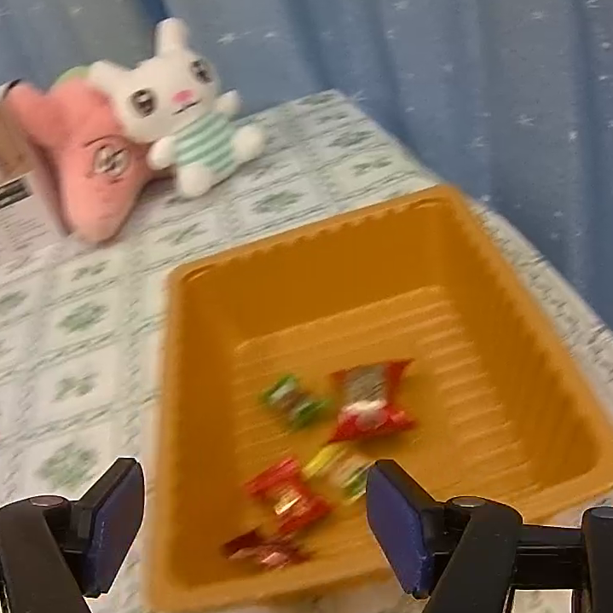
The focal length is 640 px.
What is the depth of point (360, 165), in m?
0.613
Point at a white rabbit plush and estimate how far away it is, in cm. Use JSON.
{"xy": [169, 101], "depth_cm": 63.0}
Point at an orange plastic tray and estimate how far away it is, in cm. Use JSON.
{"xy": [410, 274], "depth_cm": 44.5}
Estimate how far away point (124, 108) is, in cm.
63.7
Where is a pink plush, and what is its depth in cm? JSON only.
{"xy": [102, 170], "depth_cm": 67.4}
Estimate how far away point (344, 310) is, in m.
0.456
